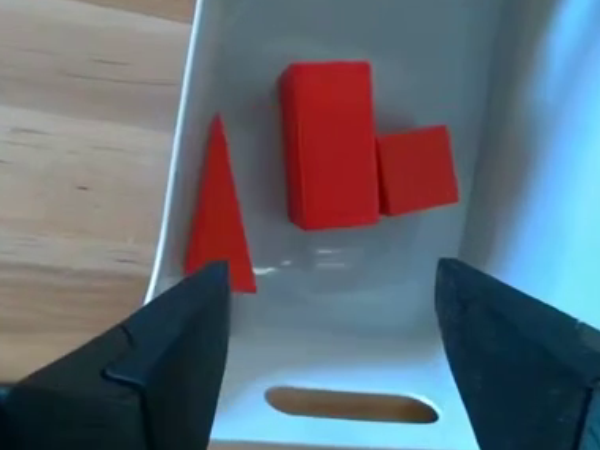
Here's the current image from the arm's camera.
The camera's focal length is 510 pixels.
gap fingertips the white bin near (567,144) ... 125 mm
